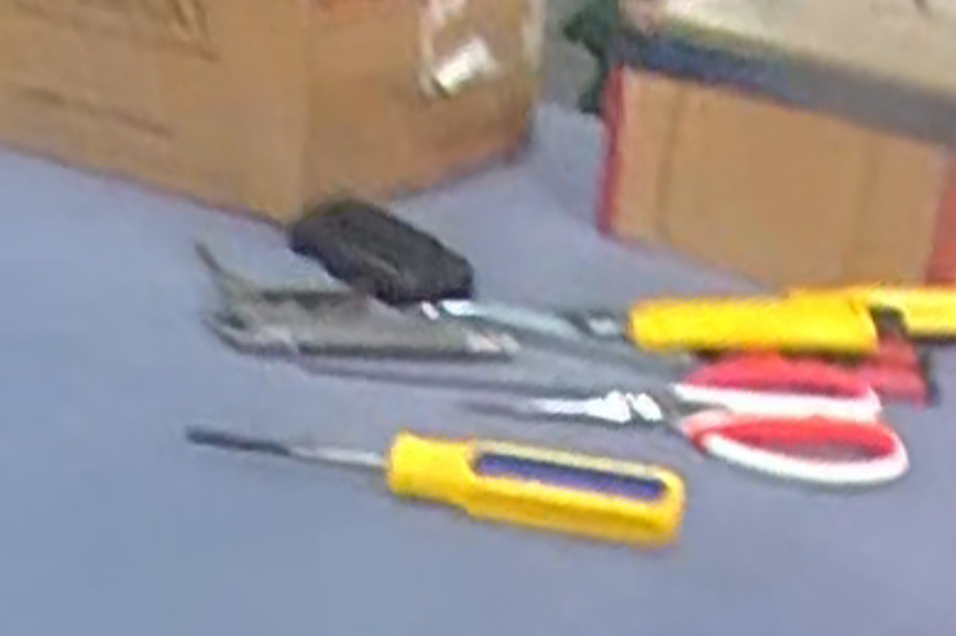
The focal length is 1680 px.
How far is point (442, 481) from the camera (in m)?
0.62
